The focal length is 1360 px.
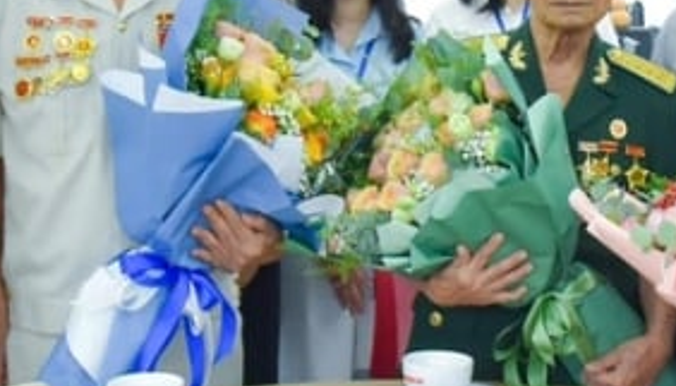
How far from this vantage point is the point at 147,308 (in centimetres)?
217

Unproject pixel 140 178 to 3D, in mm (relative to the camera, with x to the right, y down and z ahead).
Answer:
(-303, -24, 2171)

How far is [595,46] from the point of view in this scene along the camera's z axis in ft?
8.27

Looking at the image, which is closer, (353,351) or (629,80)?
(629,80)

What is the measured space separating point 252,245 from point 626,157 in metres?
0.71

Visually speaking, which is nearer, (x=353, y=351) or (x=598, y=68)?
(x=598, y=68)

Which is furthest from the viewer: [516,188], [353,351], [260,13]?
[353,351]

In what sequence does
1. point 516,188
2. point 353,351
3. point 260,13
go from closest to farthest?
point 516,188
point 260,13
point 353,351

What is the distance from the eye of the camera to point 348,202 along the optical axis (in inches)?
85.5

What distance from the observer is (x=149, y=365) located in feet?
7.08

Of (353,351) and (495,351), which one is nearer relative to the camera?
(495,351)

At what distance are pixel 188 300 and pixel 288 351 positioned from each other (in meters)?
1.32

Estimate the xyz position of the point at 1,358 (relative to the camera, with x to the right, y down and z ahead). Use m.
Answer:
(-0.64, 0.31, 2.74)

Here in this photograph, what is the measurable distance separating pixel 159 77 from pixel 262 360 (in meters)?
1.28

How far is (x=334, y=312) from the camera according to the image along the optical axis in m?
3.43

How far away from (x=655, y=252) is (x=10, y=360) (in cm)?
145

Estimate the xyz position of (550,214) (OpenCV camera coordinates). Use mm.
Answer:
(317, 33, 2022)

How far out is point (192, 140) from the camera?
2130 millimetres

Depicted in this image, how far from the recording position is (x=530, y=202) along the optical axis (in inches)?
78.7

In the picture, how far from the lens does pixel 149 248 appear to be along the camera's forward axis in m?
2.19

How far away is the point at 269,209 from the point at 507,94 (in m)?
0.42

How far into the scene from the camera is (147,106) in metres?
2.17

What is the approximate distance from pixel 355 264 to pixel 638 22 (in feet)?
25.3
